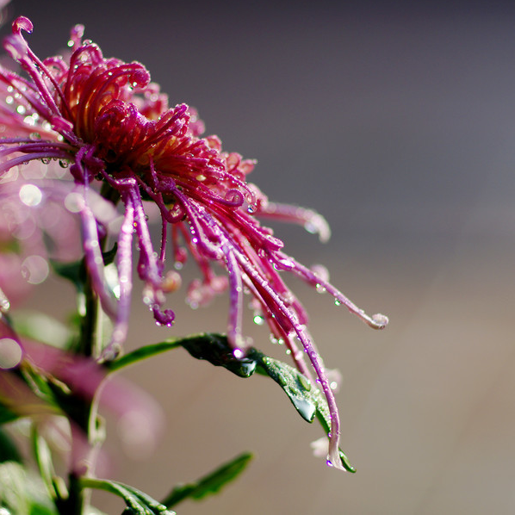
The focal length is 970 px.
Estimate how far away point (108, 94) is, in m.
0.184
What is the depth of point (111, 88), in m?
0.183
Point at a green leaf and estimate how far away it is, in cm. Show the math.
Position in the image: (271, 369)
Edge pixels: (195, 335), (354, 468)
Apparent size = √((354 − 195)² + (468 − 335)²) = 207 px
Real size ≈ 3.7 cm
Depth = focal length × real size / apparent size = 970 × 3.7 / 207 = 17.3 cm
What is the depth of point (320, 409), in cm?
17.3
